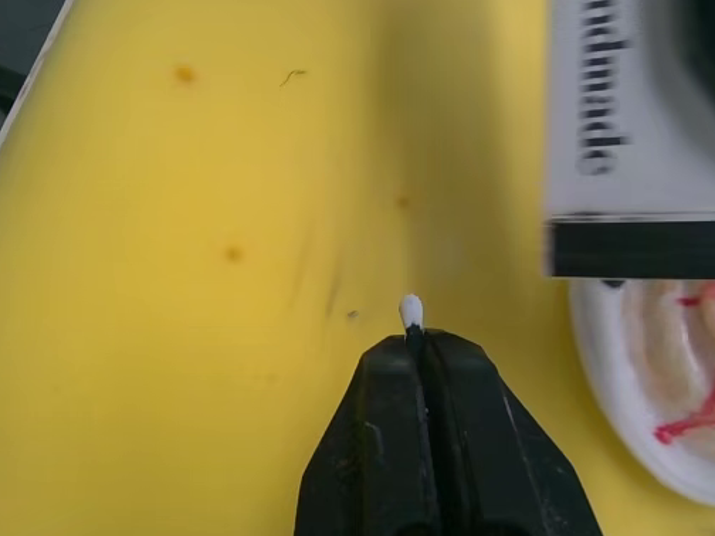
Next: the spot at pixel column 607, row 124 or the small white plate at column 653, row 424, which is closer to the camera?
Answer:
The spot at pixel column 607, row 124.
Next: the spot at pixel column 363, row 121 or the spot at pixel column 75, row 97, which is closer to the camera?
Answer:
The spot at pixel column 75, row 97.
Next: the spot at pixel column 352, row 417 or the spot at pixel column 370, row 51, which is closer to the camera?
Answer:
The spot at pixel column 352, row 417.
